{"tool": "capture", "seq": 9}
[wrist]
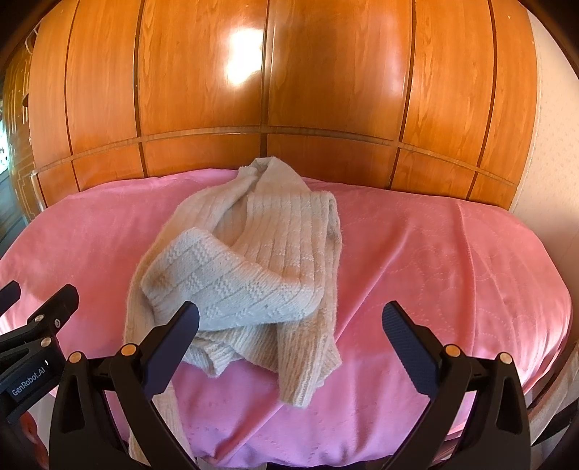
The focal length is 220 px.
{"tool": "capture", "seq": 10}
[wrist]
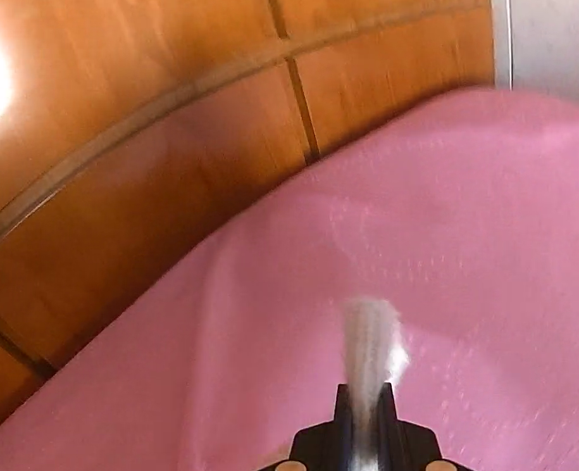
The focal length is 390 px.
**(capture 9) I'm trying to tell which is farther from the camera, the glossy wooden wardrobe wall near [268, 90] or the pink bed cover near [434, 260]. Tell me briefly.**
The more distant is the glossy wooden wardrobe wall.

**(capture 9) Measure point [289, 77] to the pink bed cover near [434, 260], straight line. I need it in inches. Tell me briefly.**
I'd say 21.5 inches.

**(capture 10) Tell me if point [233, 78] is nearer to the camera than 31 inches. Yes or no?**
Yes.

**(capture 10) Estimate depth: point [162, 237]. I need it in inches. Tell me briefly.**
Close to 14.6 inches.

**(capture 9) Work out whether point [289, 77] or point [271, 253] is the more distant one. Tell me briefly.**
Point [289, 77], by depth.

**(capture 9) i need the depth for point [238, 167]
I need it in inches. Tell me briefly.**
About 24.5 inches.

